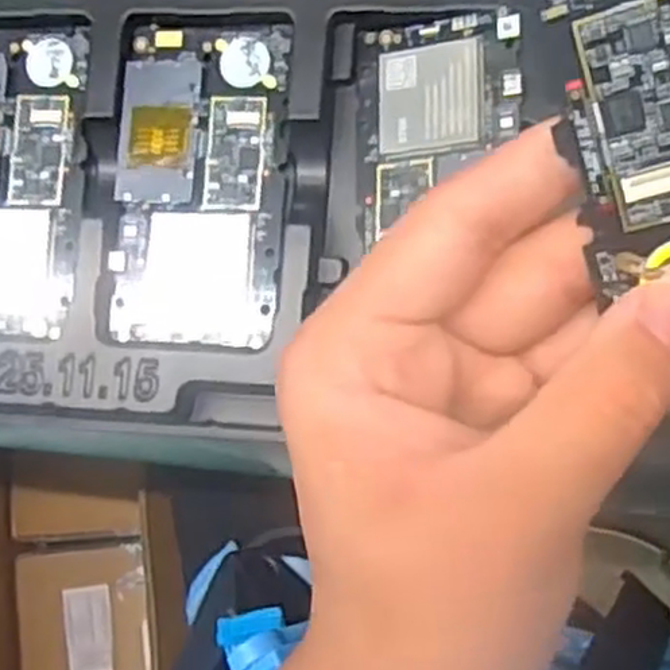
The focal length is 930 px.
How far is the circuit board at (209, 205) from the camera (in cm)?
36.4
